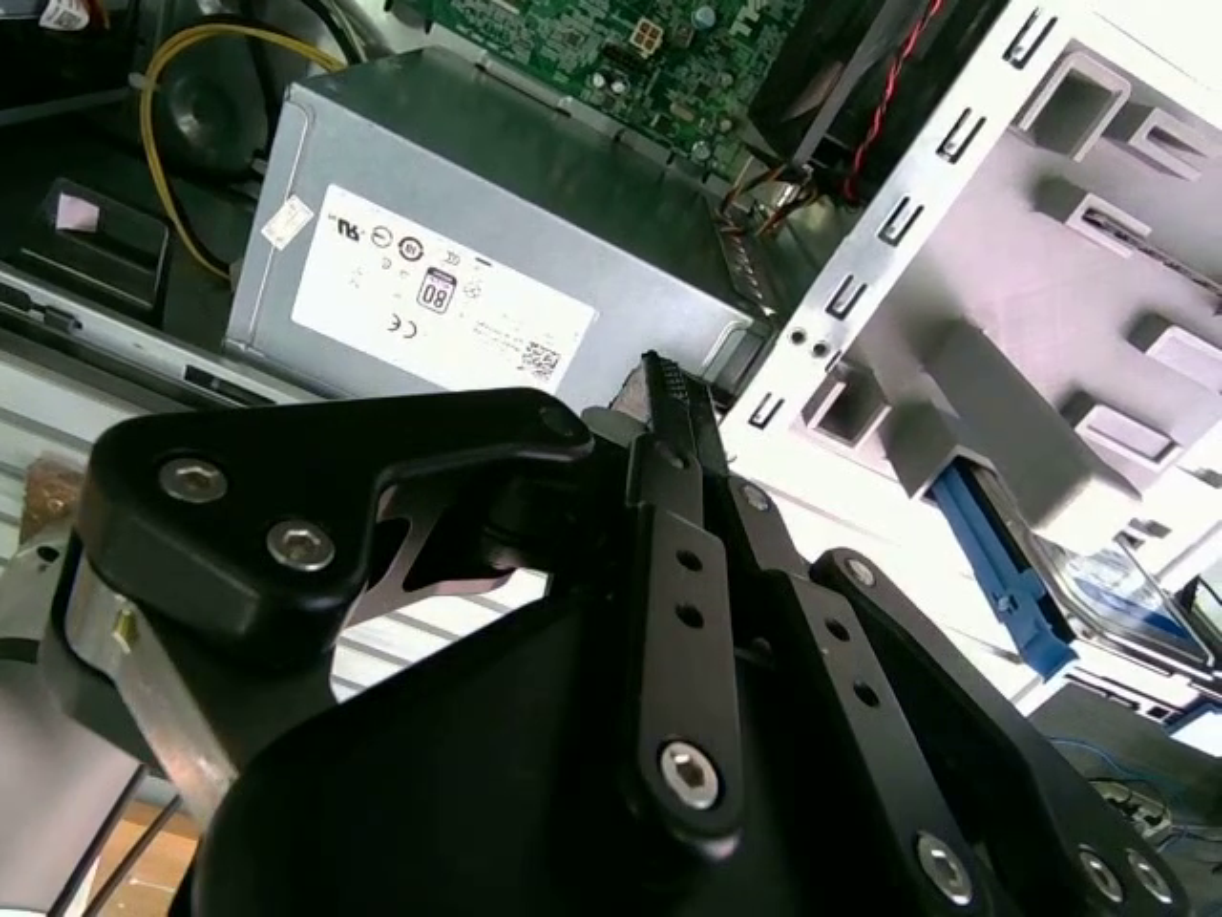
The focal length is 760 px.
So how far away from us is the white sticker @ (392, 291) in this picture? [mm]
Approximately 210 mm.
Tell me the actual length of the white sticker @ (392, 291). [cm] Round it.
Approximately 8 cm.
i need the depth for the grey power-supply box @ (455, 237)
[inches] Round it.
Approximately 8 in.
